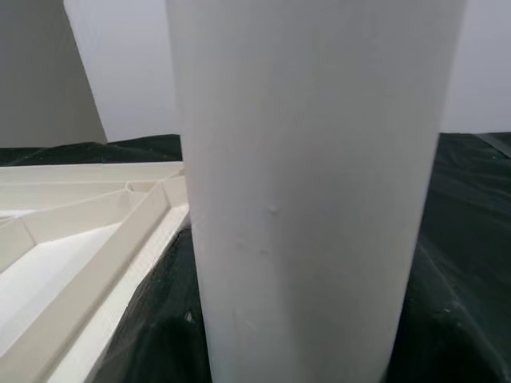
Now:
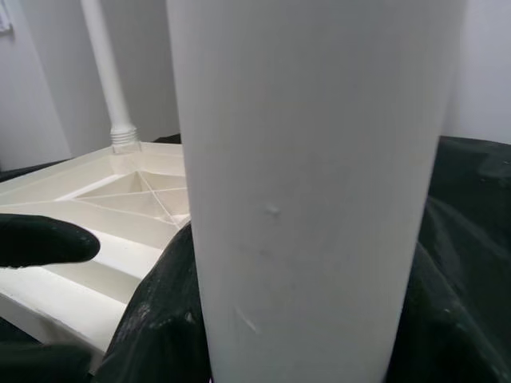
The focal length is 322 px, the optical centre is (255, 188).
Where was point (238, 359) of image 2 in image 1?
moved
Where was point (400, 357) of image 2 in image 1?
on the gripper
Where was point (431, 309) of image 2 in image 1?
on the gripper
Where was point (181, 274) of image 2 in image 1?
on the gripper
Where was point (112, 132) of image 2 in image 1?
out of view
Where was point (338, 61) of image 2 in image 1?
out of view
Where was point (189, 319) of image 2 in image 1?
on the gripper
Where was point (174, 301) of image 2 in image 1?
on the gripper
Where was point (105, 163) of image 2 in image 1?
out of view
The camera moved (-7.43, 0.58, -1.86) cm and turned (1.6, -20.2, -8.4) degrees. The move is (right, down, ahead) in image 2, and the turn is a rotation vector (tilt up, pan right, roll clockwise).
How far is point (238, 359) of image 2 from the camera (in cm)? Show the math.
Match in image 1: it moved, so can't triangulate
Depth ≈ 5.7 cm
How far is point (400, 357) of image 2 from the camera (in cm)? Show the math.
Match in image 1: it moves with the camera, so can't triangulate
Depth ≈ 5.8 cm
